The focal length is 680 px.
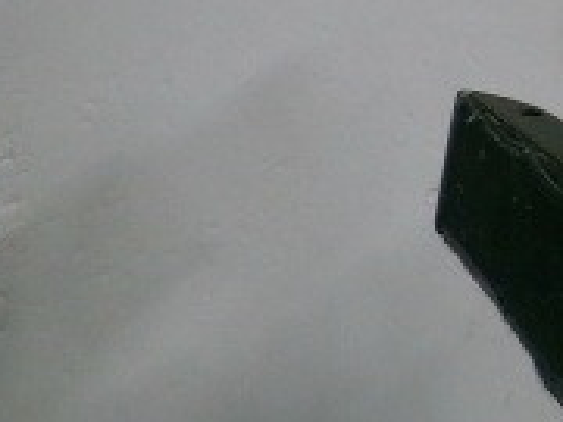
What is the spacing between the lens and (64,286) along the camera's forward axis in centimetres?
12.6

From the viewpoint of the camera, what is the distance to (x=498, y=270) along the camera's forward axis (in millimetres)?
99

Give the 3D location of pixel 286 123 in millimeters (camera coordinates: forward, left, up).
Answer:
(150, -1, 19)

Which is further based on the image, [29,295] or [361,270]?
[361,270]

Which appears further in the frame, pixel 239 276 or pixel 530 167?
pixel 239 276

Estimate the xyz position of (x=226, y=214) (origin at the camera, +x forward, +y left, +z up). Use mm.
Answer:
(140, 12, -1)

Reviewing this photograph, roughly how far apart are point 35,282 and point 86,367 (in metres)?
0.018

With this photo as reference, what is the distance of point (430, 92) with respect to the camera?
0.164 metres

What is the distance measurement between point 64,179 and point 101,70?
2.6cm

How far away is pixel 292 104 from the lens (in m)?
0.151

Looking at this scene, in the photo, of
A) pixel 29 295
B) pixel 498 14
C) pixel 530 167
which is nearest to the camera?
pixel 530 167

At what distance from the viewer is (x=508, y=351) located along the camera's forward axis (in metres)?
0.152

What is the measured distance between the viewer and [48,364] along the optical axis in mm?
121

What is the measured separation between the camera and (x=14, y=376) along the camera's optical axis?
0.389 ft

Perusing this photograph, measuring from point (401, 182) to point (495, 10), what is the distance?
57mm

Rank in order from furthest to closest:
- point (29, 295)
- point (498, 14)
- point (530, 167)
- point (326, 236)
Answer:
point (498, 14)
point (326, 236)
point (29, 295)
point (530, 167)

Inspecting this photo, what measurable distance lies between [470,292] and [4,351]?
95mm

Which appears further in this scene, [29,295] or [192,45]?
[192,45]

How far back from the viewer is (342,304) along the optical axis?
142 mm

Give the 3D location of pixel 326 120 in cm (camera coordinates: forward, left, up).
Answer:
(15.3, -1.0, 2.0)

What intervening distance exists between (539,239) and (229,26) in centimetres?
8.8

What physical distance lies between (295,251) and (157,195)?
0.030 m

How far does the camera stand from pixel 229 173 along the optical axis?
142mm
